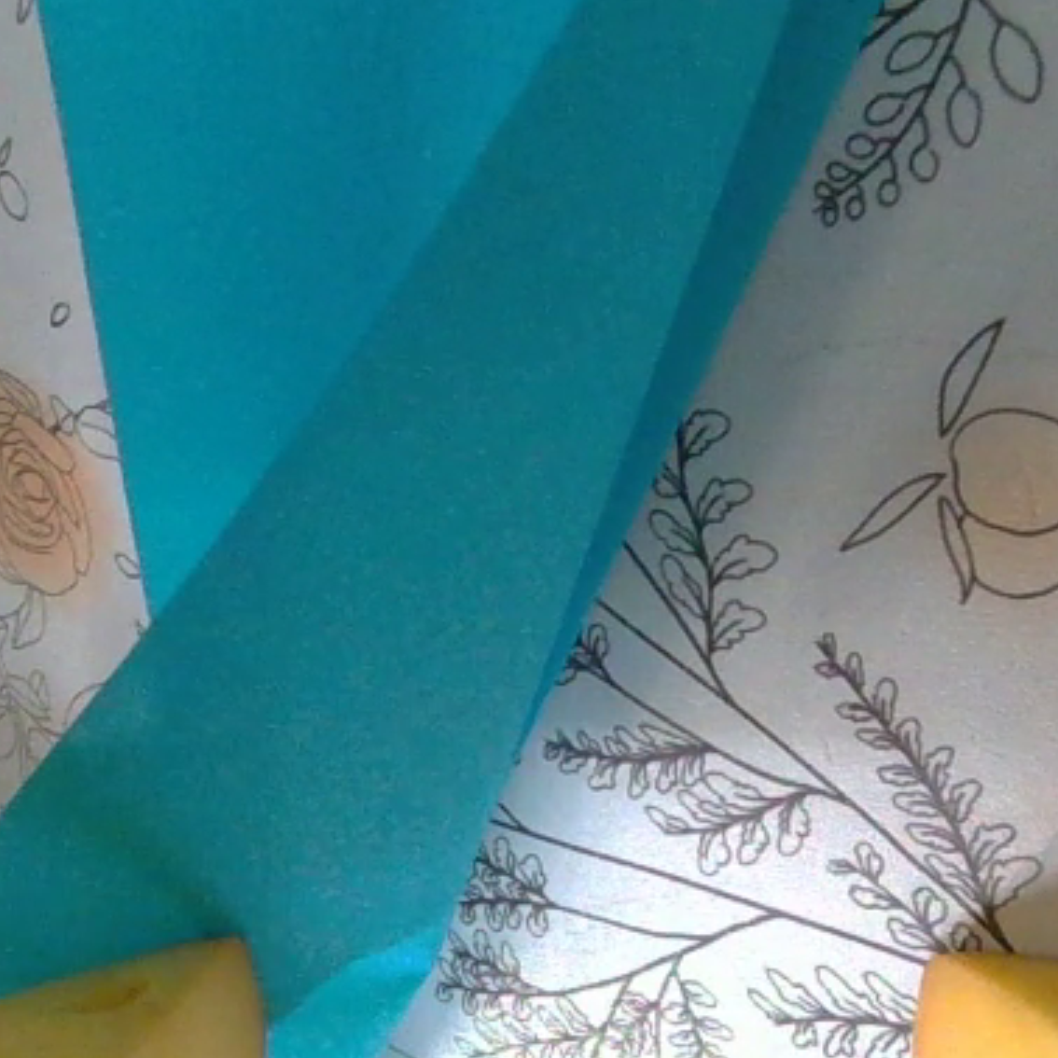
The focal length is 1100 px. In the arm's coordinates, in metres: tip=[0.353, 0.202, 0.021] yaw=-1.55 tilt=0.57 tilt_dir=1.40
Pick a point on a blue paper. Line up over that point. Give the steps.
Blue paper: at (286, 771)
Going straight down, the gripper lands at: (677, 913)
Error right in the image ≈ -0.022 m
Error up in the image ≈ 0.021 m
Image right, in the arm's axes = (cos(yaw), sin(yaw)) = (cos(-1.55), sin(-1.55)) = (0.021, -1.000)
Image up, in the arm's axes = (-sin(yaw), cos(yaw)) = (1.000, 0.021)
Move = error right × image right + error up × image up = -0.022 × (0.021, -1.000) + 0.021 × (1.000, 0.021) = (0.021, 0.022) m
Goal = tip + move = (0.353, 0.202) + (0.021, 0.022) = (0.374, 0.224) m
Distance to move = √(0.021² + 0.022²) = 0.030 m
Already lined up (within 0.02 m)? 0.030 ≥ 0.02, so no
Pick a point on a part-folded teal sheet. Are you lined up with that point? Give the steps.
Part-folded teal sheet: at (435, 174)
Going straight down, the gripper lands at: (677, 913)
Error right in the image ≈ -0.016 m
Error up in the image ≈ 0.065 m
Image right, in the arm's axes = (cos(yaw), sin(yaw)) = (cos(-1.55), sin(-1.55)) = (0.021, -1.000)
Image up, in the arm's axes = (-sin(yaw), cos(yaw)) = (1.000, 0.021)
Move = error right × image right + error up × image up = -0.016 × (0.021, -1.000) + 0.065 × (1.000, 0.021) = (0.065, 0.017) m
Goal = tip + move = (0.353, 0.202) + (0.065, 0.017) = (0.418, 0.219) m
Distance to move = √(0.065² + 0.017²) = 0.067 m
Lined up (within 0.02 m)? 0.067 ≥ 0.02, so no
